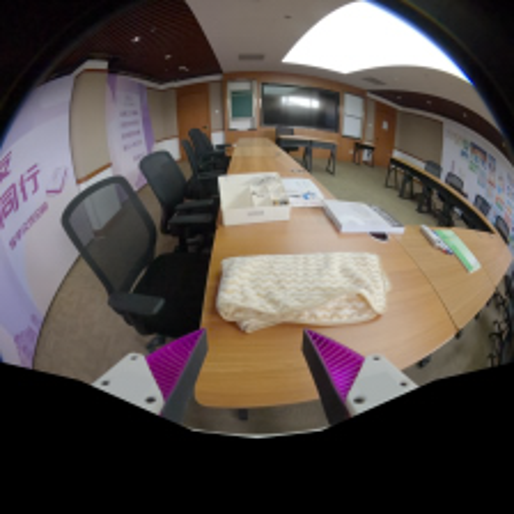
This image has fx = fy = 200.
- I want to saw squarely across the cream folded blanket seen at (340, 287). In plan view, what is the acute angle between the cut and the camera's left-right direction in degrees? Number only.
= 88
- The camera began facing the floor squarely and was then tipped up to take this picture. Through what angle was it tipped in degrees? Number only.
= 51
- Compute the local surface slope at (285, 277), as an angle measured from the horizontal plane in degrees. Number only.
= 1
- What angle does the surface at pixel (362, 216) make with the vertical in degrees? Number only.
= 89
